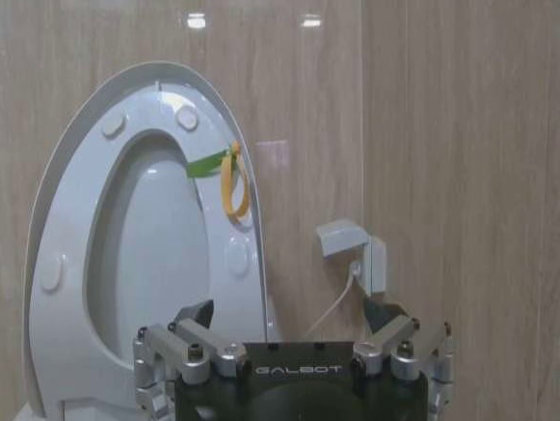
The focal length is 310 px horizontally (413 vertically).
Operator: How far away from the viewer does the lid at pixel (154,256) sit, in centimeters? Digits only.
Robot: 56.5
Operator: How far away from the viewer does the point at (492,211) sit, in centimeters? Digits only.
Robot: 38.9
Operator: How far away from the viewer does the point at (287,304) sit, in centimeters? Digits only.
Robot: 87.0
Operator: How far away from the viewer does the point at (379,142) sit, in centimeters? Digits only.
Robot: 74.6
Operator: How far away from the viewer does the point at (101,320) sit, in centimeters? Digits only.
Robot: 52.5
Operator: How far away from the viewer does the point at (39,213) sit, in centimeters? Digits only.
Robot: 52.4
